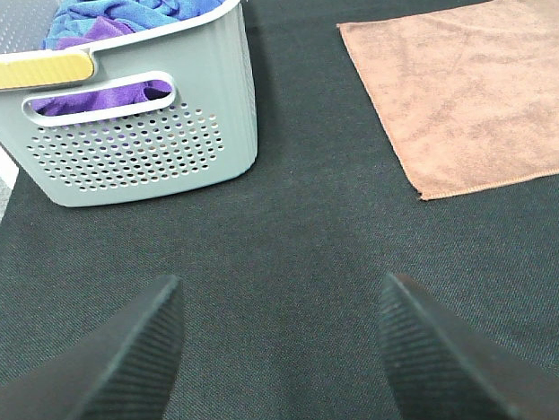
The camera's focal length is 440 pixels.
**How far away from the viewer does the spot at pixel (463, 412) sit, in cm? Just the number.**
7.4

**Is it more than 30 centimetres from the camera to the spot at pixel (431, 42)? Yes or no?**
Yes.

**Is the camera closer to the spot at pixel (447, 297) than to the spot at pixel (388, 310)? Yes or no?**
No.

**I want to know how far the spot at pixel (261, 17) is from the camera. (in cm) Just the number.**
68.0

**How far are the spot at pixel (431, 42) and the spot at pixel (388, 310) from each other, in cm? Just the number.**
57.8

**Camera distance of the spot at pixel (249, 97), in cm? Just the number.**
44.6

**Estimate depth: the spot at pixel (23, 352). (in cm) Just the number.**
38.4

